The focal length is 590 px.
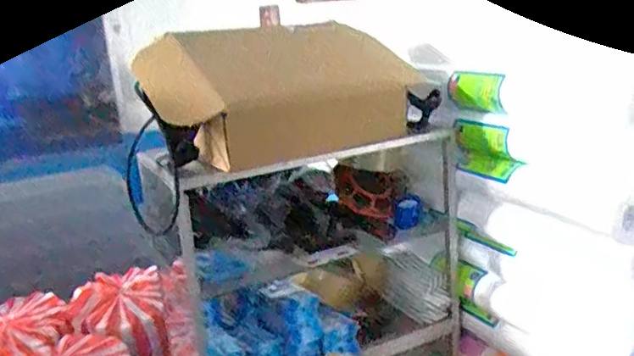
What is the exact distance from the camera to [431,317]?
0.910 m

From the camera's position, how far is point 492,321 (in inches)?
34.24

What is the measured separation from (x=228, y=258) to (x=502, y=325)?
1.339ft

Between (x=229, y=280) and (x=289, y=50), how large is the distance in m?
0.324

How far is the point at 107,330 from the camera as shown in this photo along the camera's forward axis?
1.367m

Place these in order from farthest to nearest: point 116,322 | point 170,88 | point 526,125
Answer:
point 116,322 → point 526,125 → point 170,88

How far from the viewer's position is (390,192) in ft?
2.995

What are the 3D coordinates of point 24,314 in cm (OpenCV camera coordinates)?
(-69.1, 32.3, 139.3)

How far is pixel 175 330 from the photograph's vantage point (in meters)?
1.194

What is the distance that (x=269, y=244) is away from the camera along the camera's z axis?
819mm

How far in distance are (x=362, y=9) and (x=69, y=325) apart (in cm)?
100.9

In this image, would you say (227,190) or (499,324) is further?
(499,324)

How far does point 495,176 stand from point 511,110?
0.090 metres

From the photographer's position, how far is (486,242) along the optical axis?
2.717 ft

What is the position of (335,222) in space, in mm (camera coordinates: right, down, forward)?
(27, 67, 884)

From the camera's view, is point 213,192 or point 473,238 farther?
point 473,238

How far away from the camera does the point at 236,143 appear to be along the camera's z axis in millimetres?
702

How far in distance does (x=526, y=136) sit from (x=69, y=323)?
3.838 ft

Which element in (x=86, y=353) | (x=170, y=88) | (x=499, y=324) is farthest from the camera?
(x=86, y=353)

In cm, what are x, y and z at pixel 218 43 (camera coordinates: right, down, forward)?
(-12.6, -17.1, 75.2)

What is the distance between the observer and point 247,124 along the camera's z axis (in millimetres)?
704

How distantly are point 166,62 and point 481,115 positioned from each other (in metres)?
0.422

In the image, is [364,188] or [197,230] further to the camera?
[364,188]
